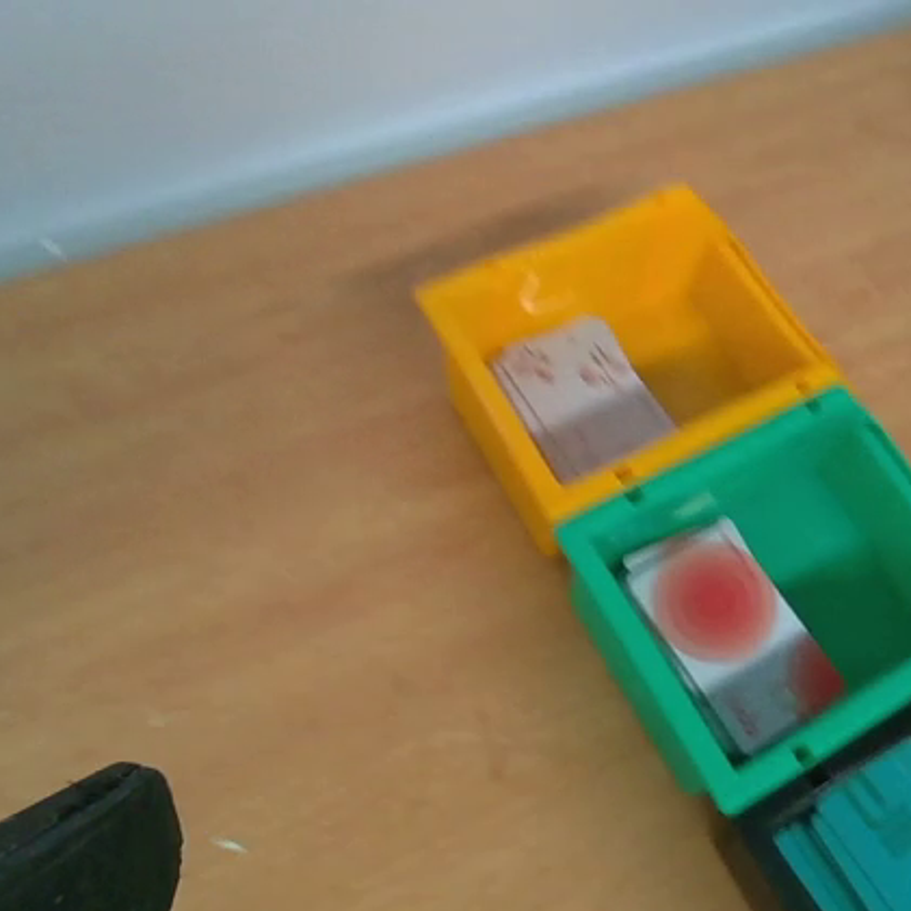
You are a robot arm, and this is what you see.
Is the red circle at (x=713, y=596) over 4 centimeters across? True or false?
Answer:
True
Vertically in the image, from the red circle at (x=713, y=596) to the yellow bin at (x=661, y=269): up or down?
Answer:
Up
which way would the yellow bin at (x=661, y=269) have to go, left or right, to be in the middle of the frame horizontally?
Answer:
Left
